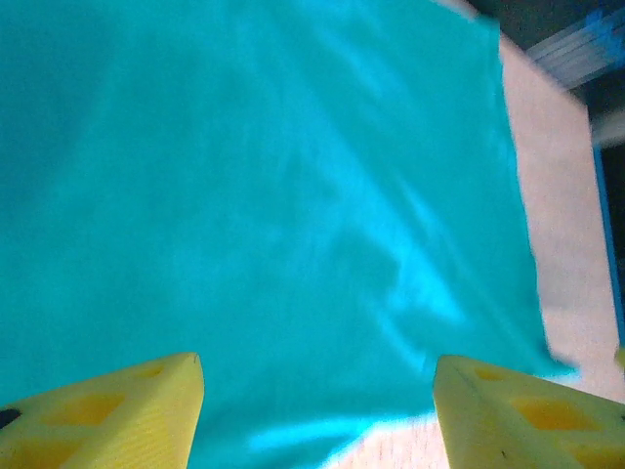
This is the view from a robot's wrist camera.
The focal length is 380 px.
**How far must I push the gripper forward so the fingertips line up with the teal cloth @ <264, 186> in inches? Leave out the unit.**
6.7

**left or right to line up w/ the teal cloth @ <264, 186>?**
left

